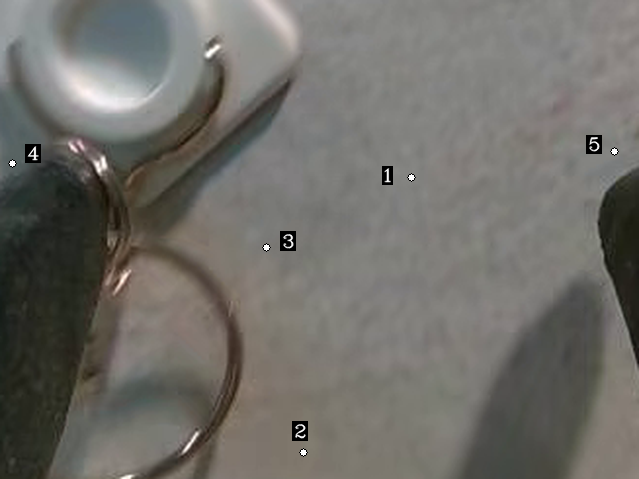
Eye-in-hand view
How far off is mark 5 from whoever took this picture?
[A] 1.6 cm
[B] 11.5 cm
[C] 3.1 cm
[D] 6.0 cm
[B]
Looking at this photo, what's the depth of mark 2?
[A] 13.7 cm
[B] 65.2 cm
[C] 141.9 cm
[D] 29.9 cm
[A]
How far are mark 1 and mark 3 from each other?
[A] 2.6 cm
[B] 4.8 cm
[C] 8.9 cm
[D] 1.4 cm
[A]
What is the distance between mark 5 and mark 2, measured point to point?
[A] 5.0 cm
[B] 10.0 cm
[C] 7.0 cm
[C]
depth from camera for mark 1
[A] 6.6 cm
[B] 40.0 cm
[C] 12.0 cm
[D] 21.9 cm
[C]
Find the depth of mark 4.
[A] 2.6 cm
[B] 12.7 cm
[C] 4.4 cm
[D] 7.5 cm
[B]
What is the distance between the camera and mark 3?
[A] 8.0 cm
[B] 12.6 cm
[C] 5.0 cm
[B]
